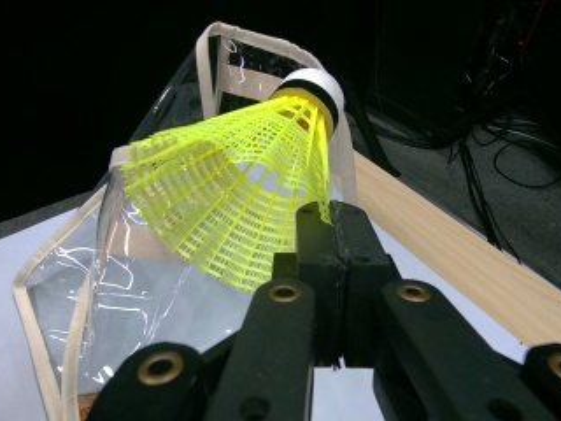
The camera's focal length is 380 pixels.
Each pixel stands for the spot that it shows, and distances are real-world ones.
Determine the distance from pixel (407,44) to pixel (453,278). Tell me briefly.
I'd say 132.5 cm.

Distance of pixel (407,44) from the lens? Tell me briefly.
Pixel (407,44) sits about 145.9 cm away.

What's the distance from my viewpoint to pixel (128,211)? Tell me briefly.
28.9 cm from the camera.

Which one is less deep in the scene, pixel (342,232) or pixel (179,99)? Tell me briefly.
pixel (342,232)

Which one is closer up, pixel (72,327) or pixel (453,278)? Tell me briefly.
I'd say pixel (72,327).

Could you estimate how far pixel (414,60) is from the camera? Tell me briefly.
About 147.6 cm.

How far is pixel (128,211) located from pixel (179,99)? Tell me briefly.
Straight line: 11.9 cm.

